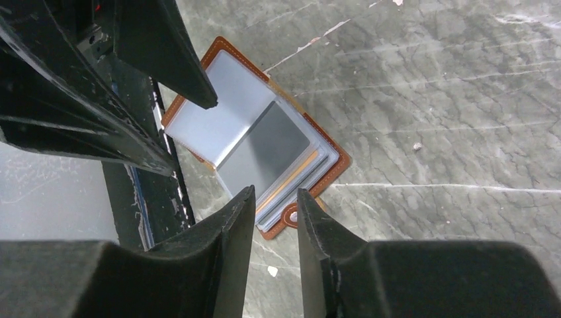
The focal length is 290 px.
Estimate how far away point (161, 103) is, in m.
0.333
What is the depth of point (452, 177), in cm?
19.7
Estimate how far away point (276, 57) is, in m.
0.262
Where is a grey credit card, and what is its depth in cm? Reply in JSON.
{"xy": [273, 142], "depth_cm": 23.8}
